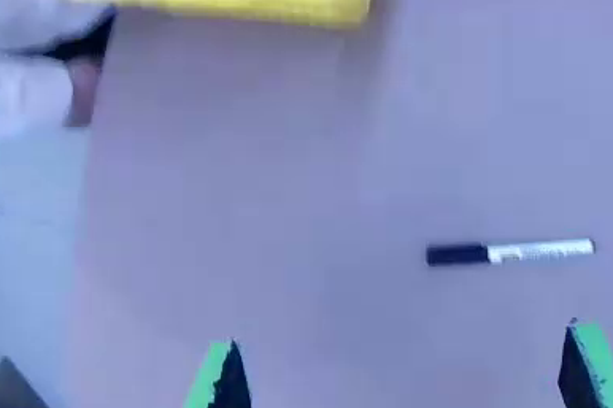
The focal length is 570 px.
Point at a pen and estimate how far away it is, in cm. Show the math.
Pixel: (532, 251)
Opposite edges: (426, 256), (592, 249)
Size in the image = sqrt((592 - 426)^2 + (256 - 249)^2) = 166 px
True size: about 13.8 cm
Depth = focal length * true size / size in the image = 570 * 13.8 / 166 = 47.4 cm
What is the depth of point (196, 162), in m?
0.49
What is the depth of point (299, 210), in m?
0.48
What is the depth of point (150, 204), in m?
0.49
